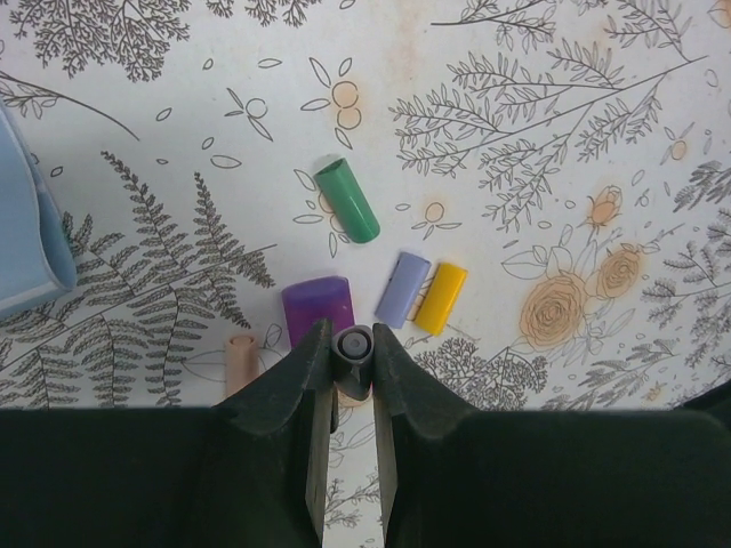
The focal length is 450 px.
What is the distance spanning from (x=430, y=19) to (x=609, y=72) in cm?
8.7

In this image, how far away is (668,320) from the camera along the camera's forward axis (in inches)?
9.97

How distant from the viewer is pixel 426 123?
170 millimetres

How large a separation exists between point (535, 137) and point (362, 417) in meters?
0.144

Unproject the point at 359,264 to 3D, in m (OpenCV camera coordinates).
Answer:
(0.001, -0.006, 0.181)

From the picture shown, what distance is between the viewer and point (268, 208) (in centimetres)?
16.3

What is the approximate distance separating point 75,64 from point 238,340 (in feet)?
0.341

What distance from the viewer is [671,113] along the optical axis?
205 millimetres

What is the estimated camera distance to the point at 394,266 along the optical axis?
0.186 metres

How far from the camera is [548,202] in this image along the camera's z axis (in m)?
0.200

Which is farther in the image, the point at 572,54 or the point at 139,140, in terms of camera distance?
the point at 572,54

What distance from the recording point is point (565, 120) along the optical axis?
18.9 cm

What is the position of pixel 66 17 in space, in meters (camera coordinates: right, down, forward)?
(-0.083, -0.075, 0.127)

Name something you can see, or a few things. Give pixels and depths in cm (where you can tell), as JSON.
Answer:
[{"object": "dark cap", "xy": [354, 341], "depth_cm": 12.3}, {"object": "green cap", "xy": [346, 200], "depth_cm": 16.2}, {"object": "yellow cap", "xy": [440, 297], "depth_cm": 19.0}, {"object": "lavender cap", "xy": [402, 289], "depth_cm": 18.5}, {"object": "purple cap", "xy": [318, 311]}]

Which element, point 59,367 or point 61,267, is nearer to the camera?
point 61,267

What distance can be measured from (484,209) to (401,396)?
127 mm

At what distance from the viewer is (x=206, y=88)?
0.471 ft

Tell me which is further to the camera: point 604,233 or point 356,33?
point 604,233
